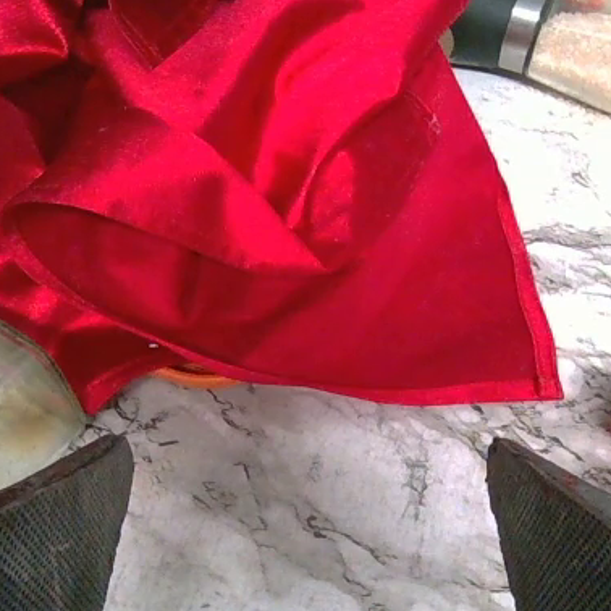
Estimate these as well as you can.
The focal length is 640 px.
Query: In the approach direction, what's the distance between the fingertips and the red cloth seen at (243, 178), in centimeters?
Result: approximately 11.4 cm
Query: Please report the left/right offset of the red cloth from the gripper. Report lengths in centimeters.
Result: left by 1.8 cm
